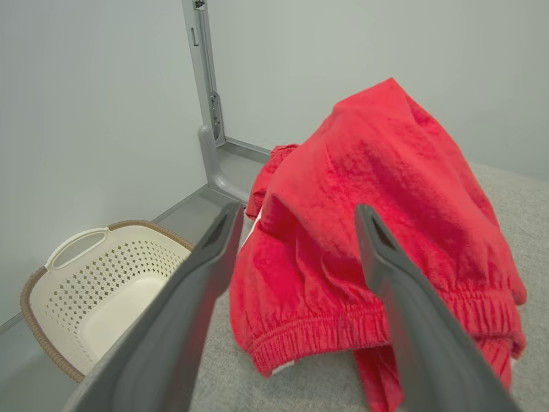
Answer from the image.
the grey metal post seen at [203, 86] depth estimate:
63.3 centimeters
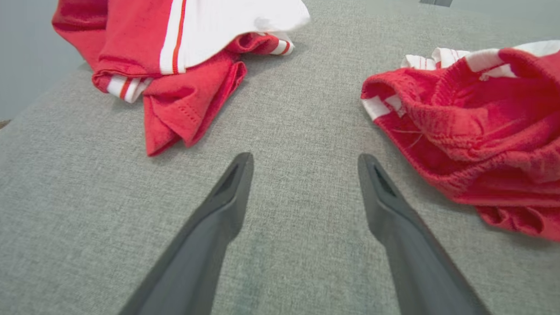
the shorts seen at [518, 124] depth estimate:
11.3 centimeters
